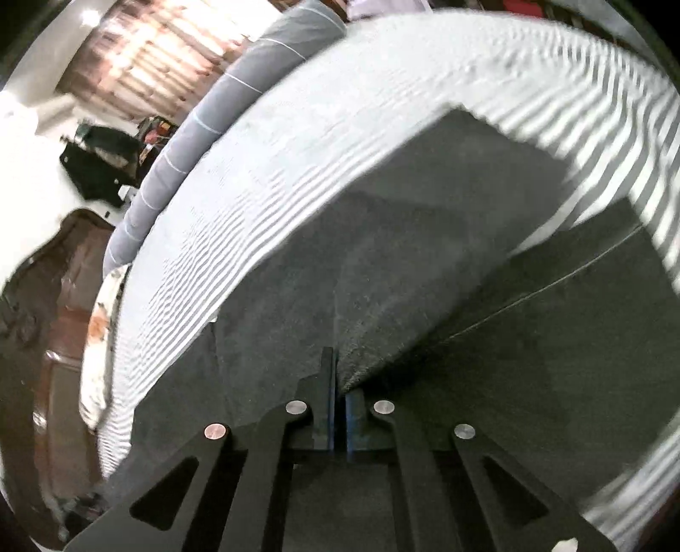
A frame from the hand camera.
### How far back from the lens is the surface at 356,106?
27.3 centimeters.

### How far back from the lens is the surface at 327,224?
19.7 centimeters.

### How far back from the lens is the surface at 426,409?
10.8 centimeters.

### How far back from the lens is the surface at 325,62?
47.1 centimeters.

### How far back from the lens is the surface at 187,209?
52.2 centimeters.

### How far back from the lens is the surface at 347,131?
25.5 centimeters.

